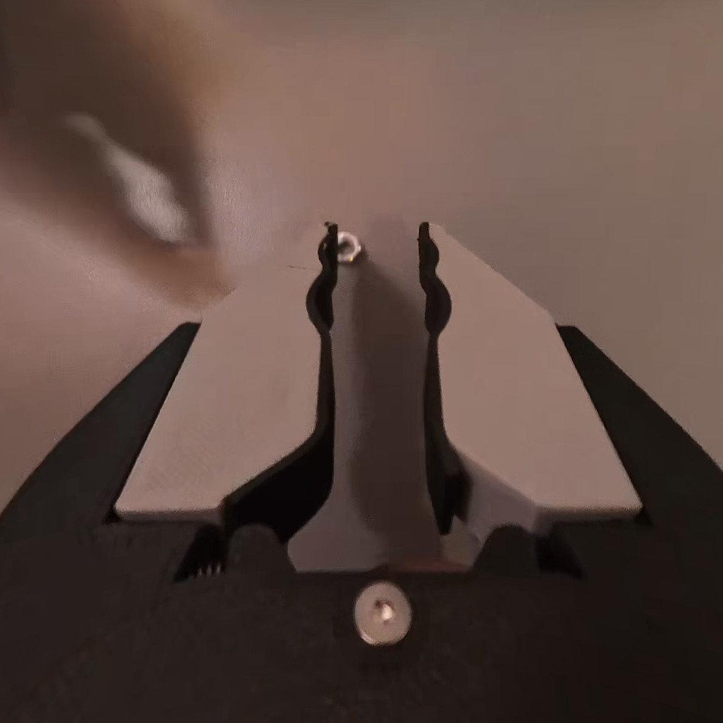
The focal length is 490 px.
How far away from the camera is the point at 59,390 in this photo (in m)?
0.17

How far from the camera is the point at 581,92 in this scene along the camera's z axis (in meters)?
0.16

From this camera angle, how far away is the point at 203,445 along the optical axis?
0.248 feet

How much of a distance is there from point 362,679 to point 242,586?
15 millimetres

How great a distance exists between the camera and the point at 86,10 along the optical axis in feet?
0.57

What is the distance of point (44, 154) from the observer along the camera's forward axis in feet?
0.57

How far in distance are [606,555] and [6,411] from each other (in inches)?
7.20

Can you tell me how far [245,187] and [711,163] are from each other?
167mm

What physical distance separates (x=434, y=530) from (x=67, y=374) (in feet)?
0.43

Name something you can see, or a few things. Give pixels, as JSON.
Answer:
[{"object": "nut", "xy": [349, 250]}]

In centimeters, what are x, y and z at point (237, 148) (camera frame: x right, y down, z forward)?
(-4.5, -8.0, 17.0)

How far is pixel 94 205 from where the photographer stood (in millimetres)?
173

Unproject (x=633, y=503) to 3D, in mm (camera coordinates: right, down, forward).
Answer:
(36, 17, 67)

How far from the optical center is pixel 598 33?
163 millimetres

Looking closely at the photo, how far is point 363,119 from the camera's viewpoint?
168 mm
